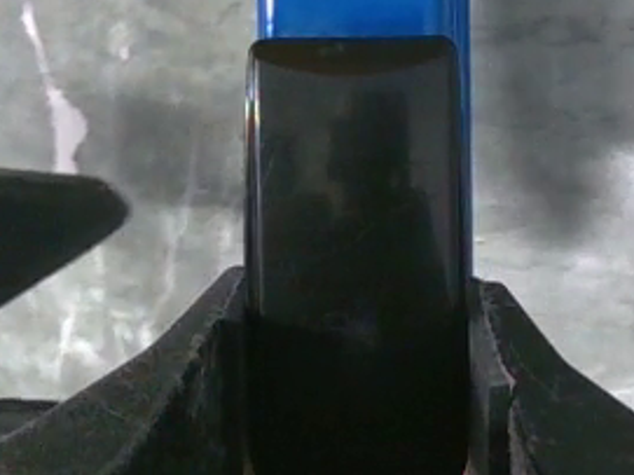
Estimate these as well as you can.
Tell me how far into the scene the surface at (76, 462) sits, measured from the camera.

The camera sees the surface at (76, 462) at a depth of 8.6 cm.

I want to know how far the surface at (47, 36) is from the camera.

The distance between the lens and the surface at (47, 36) is 27.7 cm.

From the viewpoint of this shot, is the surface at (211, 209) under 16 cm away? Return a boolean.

False

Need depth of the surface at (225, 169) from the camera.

Seen from the camera, the surface at (225, 169) lies at a depth of 25.5 cm.

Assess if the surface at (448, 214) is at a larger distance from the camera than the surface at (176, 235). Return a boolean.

False

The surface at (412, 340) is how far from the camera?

The camera is separated from the surface at (412, 340) by 12.4 cm.

